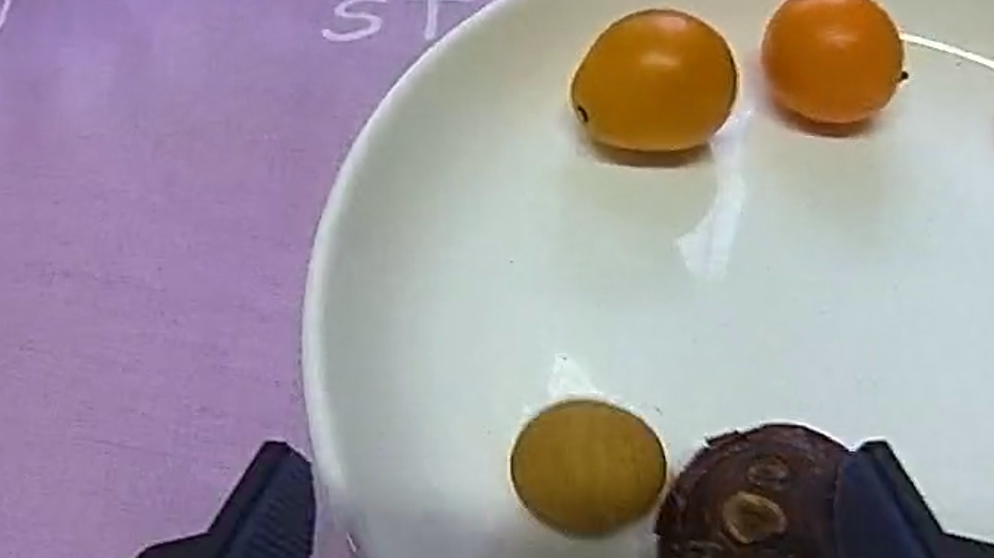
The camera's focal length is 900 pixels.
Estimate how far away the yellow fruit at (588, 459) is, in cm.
17.6
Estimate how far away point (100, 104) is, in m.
0.244
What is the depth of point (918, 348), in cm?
20.0
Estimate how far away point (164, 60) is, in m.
0.255
